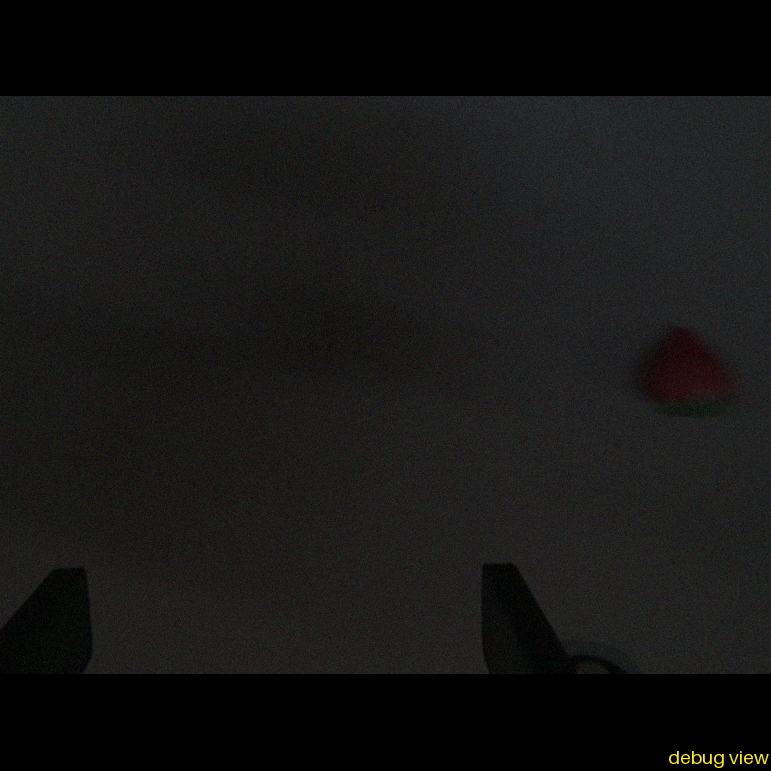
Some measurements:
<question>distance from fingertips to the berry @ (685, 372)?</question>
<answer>0.199 m</answer>
